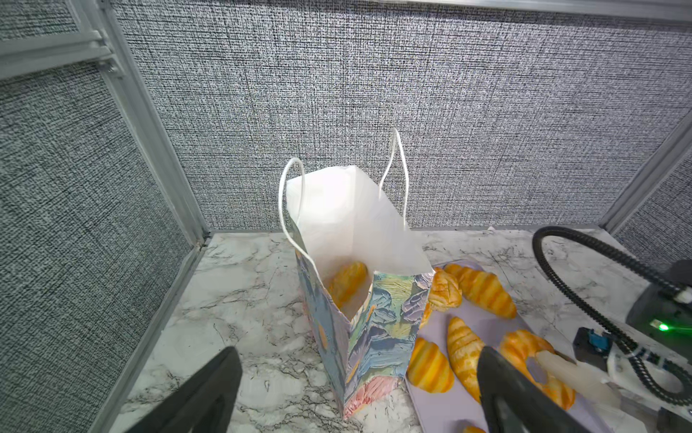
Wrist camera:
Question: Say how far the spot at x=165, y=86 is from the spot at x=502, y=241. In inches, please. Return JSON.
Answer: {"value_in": 32.9}

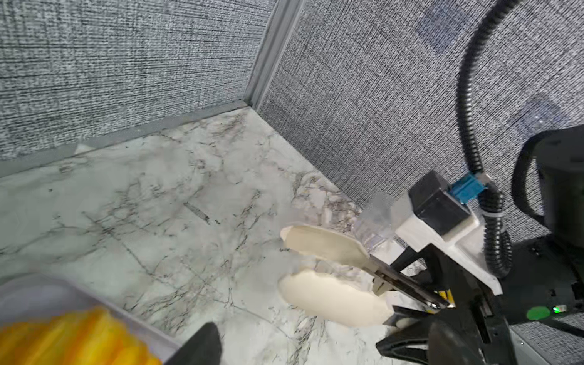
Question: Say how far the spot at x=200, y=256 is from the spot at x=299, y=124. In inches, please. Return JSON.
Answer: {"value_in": 16.1}

